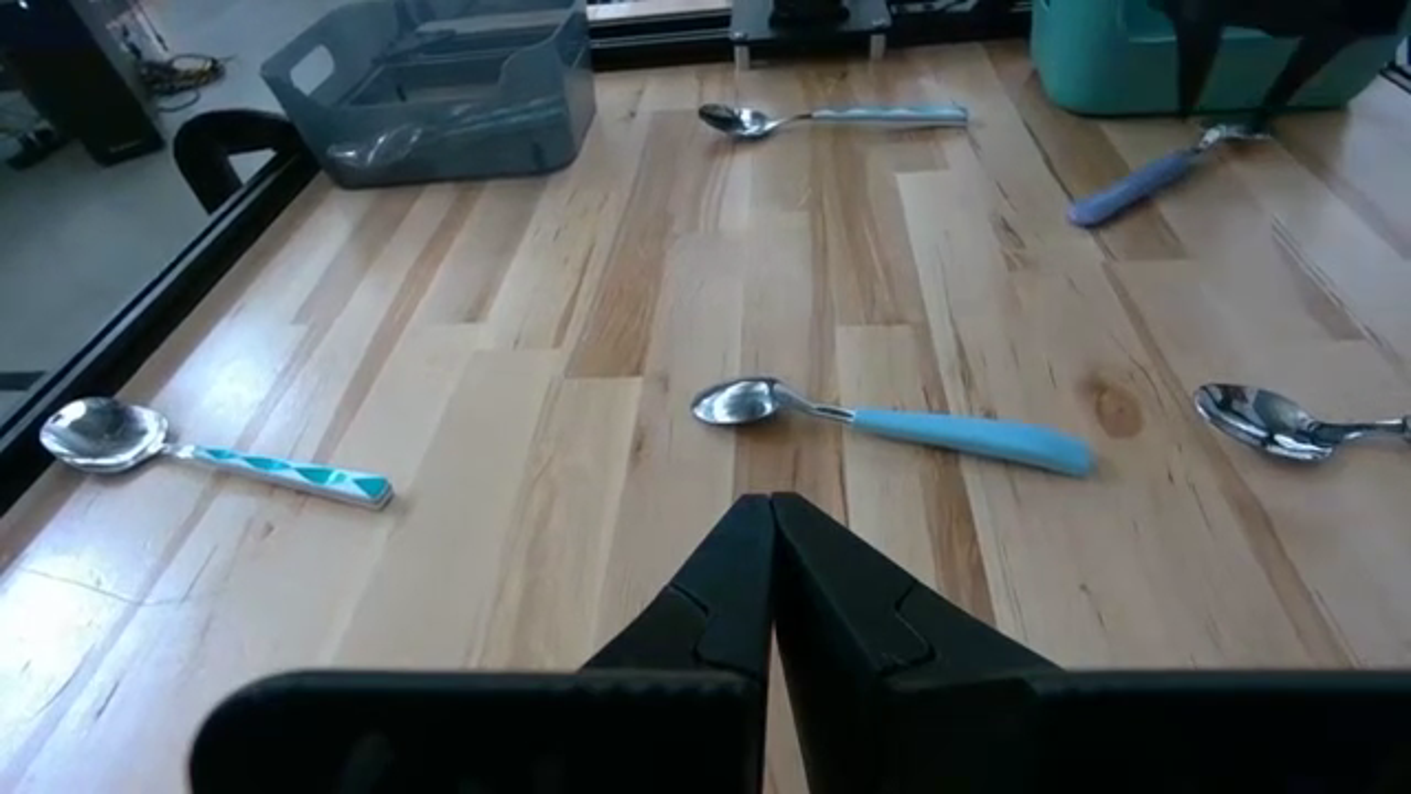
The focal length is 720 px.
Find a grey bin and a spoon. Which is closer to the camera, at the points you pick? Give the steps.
Grey bin: at (393, 117), depth ≈ 46.2 cm
Spoon: at (741, 400), depth ≈ 30.3 cm
Depths: 30.3 < 46.2
Closer: spoon
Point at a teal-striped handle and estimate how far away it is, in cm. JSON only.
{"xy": [349, 486], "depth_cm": 28.7}
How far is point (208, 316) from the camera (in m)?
0.403
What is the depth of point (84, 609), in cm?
26.8
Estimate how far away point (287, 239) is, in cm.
45.6
